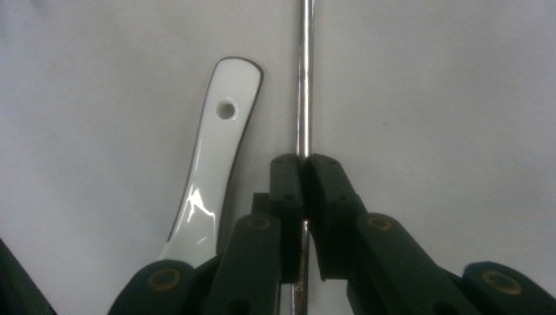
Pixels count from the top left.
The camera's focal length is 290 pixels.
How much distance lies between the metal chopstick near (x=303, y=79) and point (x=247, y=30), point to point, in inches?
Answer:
Looks like 1 in.
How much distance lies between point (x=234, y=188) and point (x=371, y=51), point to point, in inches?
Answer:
Looks like 3 in.
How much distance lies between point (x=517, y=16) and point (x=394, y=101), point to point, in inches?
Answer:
Looks like 2 in.
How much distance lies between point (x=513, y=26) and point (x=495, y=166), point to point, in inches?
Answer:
Looks like 2 in.
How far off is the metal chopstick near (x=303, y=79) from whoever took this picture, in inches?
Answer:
It's about 4 in away.
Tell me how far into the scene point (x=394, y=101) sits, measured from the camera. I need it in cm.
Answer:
11 cm from the camera.
